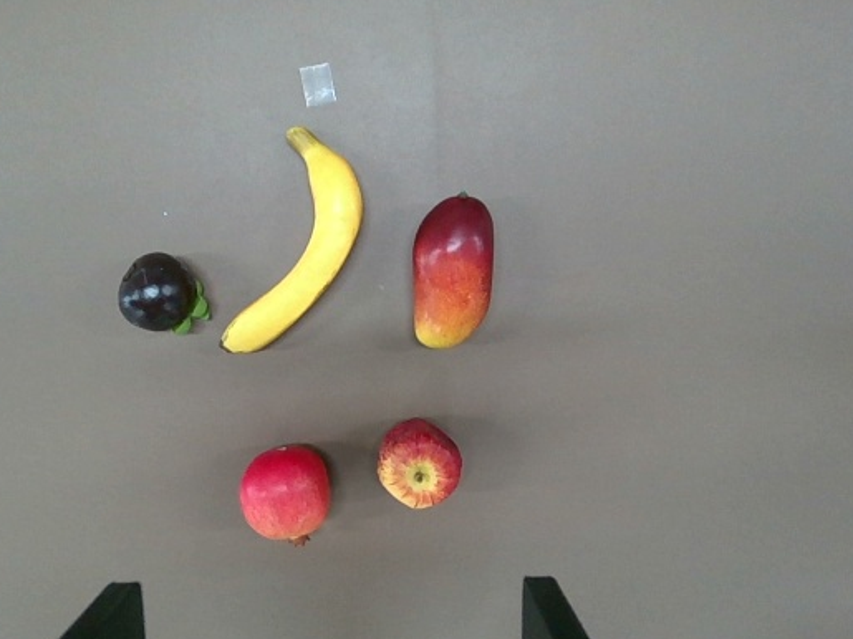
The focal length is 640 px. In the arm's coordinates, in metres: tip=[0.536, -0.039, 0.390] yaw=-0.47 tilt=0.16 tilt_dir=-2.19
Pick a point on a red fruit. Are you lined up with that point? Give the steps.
Red fruit: pixel (285, 494)
Going straight down, the gripper lands at: (376, 310)
Offset right in the image: about -0.076 m
Offset up in the image: about -0.138 m
Image right, in the arm's axes = (cos(yaw), sin(yaw)) = (cos(-0.47), sin(-0.47)) = (0.892, -0.453)
Image up, in the arm's axes = (-sin(yaw), cos(yaw)) = (0.453, 0.892)
Move = offset right * image right + offset up * image up = -0.076 * (0.892, -0.453) + (-0.138) * (0.453, 0.892) = (-0.130, -0.089) m
Target = tip + move = (0.536, -0.039) + (-0.130, -0.089) = (0.406, -0.128) m
Length of the move = sqrt((-0.130)^2 + (-0.089)^2) = 0.158 m
Lined up (within 0.02 m)? 0.158 >= 0.02, so no
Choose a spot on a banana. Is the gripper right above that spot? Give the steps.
Banana: pixel (275, 312)
Going straight down, the gripper lands at: (376, 310)
Offset right in the image: about -0.079 m
Offset up in the image: about 0.007 m
Image right, in the arm's axes = (cos(yaw), sin(yaw)) = (cos(-0.47), sin(-0.47)) = (0.892, -0.453)
Image up, in the arm's axes = (-sin(yaw), cos(yaw)) = (0.453, 0.892)
Move = offset right * image right + offset up * image up = -0.079 * (0.892, -0.453) + 0.007 * (0.453, 0.892) = (-0.067, 0.042) m
Target = tip + move = (0.536, -0.039) + (-0.067, 0.042) = (0.469, 0.003) m
Length of the move = sqrt((-0.067)^2 + 0.042^2) = 0.079 m
Lined up (within 0.02 m)? 0.079 >= 0.02, so no
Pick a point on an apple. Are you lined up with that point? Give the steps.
Apple: pixel (418, 464)
Going straight down, the gripper lands at: (376, 310)
Offset right in the image: about 0.032 m
Offset up in the image: about -0.115 m
Image right, in the arm's axes = (cos(yaw), sin(yaw)) = (cos(-0.47), sin(-0.47)) = (0.892, -0.453)
Image up, in the arm's axes = (-sin(yaw), cos(yaw)) = (0.453, 0.892)
Move = offset right * image right + offset up * image up = 0.032 * (0.892, -0.453) + (-0.115) * (0.453, 0.892) = (-0.024, -0.117) m
Target = tip + move = (0.536, -0.039) + (-0.024, -0.117) = (0.512, -0.156) m
Length of the move = sqrt((-0.024)^2 + (-0.117)^2) = 0.119 m
Lined up (within 0.02 m)? 0.119 >= 0.02, so no
